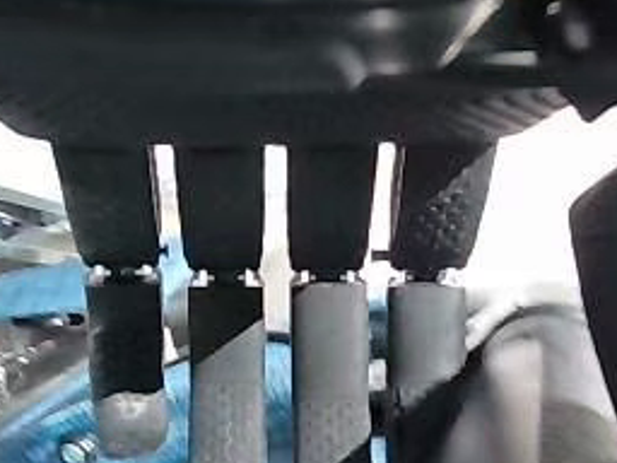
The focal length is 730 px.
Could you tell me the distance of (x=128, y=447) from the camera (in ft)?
0.424

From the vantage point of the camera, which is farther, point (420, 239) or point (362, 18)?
point (420, 239)

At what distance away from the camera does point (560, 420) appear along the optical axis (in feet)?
0.336

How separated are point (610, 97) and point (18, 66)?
0.054m

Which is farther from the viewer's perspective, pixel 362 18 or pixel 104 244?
pixel 104 244

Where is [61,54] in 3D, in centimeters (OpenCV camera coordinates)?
(-2.2, -1.5, 7.0)

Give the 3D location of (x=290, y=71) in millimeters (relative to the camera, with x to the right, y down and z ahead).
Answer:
(-2, -14, 73)

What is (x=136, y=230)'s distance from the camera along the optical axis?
0.432 ft

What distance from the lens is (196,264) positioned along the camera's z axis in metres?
0.138

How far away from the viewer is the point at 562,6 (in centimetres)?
7.1

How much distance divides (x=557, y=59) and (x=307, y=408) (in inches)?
2.85

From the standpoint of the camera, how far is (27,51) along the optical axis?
7.0 cm

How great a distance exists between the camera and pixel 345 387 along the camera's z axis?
0.407ft

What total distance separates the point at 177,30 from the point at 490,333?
0.084m

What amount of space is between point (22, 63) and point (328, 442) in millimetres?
79

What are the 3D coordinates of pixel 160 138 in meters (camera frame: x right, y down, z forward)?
(-0.018, -0.011, 0.094)

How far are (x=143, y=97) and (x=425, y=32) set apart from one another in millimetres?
29

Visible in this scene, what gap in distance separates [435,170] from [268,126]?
34 millimetres

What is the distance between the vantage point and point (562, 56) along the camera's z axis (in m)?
0.073

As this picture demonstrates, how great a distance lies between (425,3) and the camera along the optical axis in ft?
0.217
